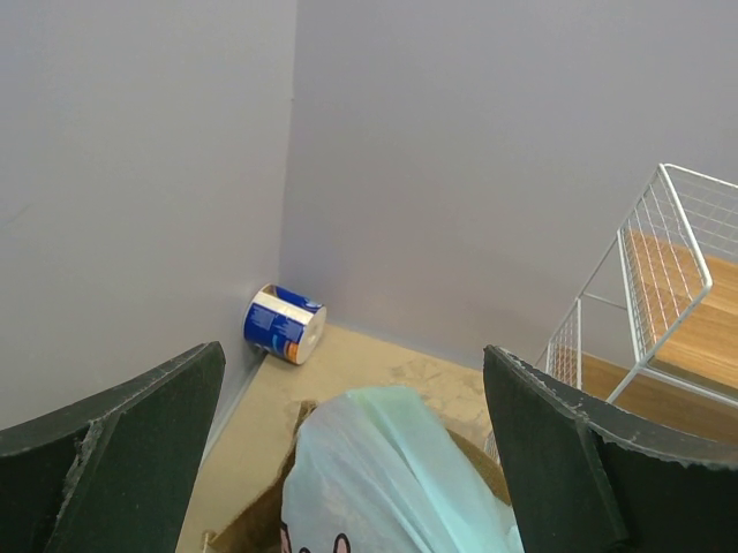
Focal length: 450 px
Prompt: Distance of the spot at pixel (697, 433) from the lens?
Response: 47.5 cm

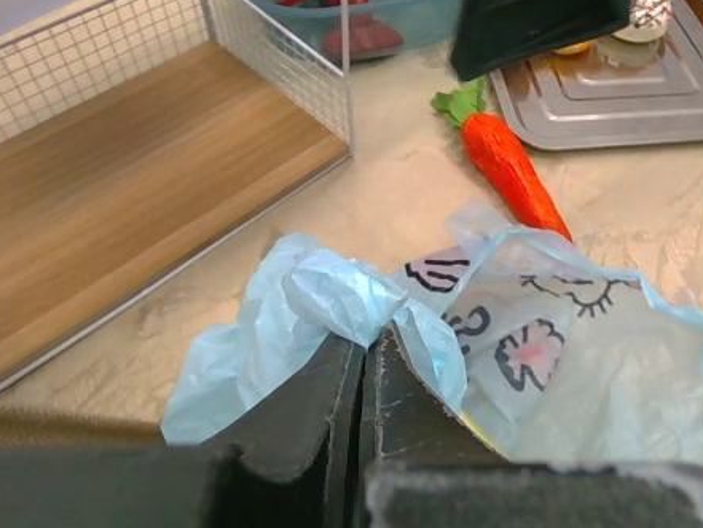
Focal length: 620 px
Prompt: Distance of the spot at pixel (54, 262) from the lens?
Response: 43.5 cm

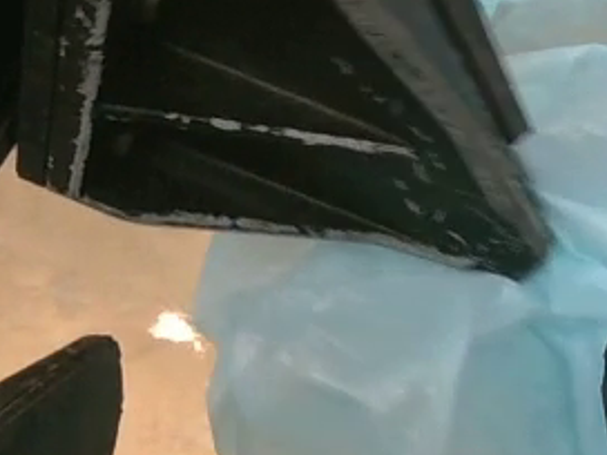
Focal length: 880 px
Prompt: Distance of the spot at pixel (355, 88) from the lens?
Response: 12.5 cm

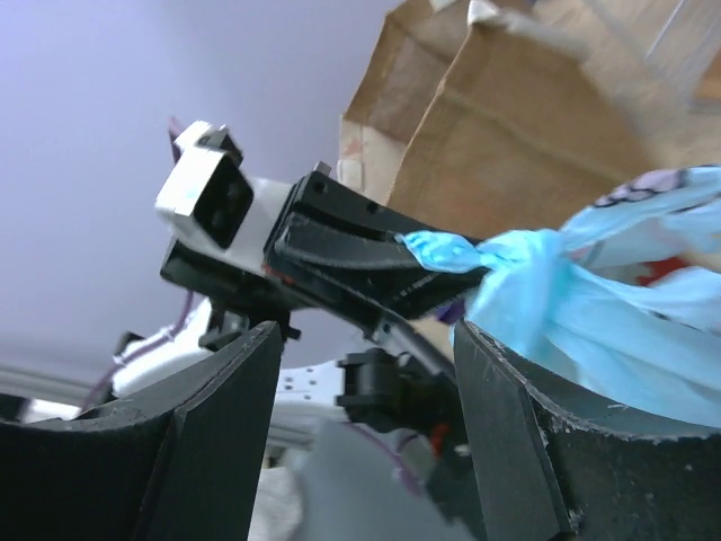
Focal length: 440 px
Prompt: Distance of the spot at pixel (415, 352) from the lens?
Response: 67.1 cm

